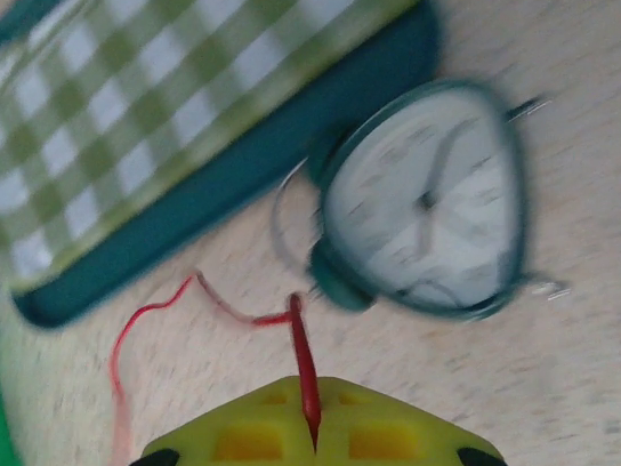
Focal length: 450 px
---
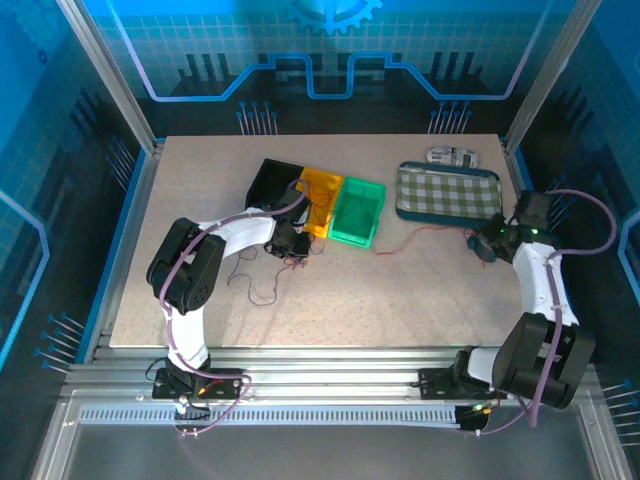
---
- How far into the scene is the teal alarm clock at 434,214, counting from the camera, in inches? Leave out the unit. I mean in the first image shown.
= 6.5
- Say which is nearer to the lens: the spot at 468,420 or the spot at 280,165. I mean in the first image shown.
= spot at 468,420
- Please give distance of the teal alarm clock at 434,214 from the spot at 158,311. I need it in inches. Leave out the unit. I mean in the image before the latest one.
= 6.9
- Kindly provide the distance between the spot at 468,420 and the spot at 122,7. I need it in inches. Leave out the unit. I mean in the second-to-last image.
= 11.9
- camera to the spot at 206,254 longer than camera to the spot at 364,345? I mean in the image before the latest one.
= Yes.
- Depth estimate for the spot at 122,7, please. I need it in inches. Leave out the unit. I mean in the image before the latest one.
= 10.8
